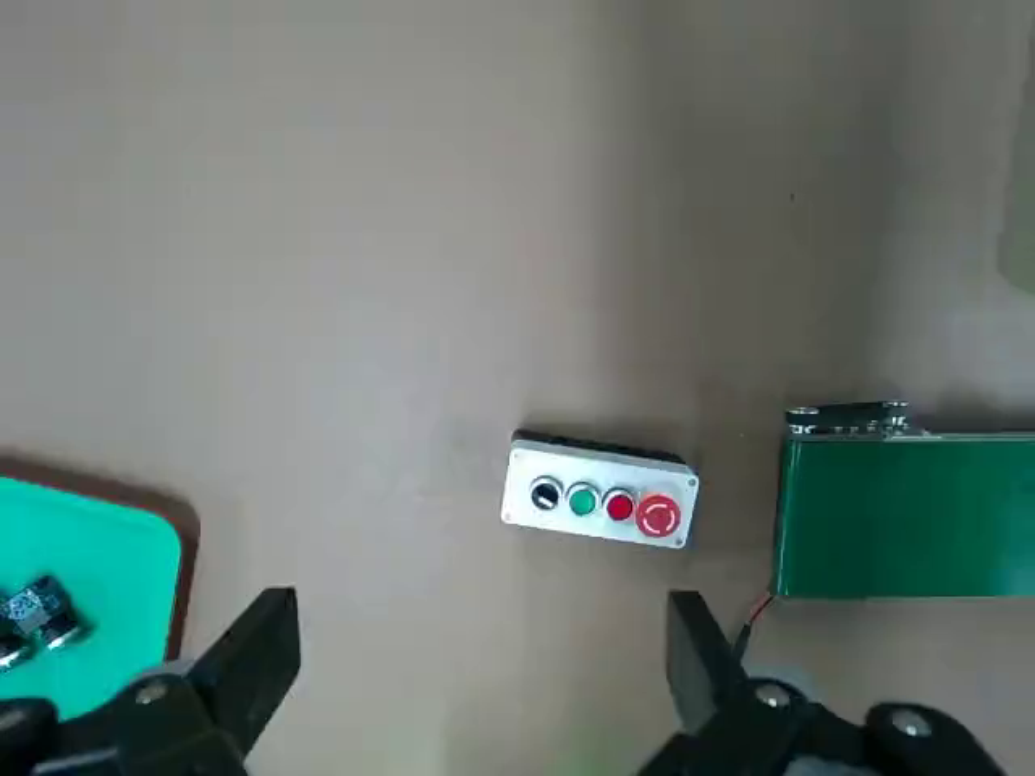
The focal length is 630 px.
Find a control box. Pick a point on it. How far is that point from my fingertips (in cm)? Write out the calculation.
Where the fingertips would meet: at (486, 600), depth ≈ 15.6 cm
Control box: at (602, 493), depth ≈ 55.6 cm
Forward = object depth - fingertip depth = 55.6 - 15.6 = 40.0 cm
Right of the fingertips ≈ 8.1 cm
Down from the fingertips ≈ 3.5 cm
Straight-line distance = √(forward² + right² + down²) = √(40.0² + 8.1² + 3.5²) = 41.0 cm
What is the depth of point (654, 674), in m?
0.671
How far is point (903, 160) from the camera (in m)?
0.567
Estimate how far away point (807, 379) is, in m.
0.607
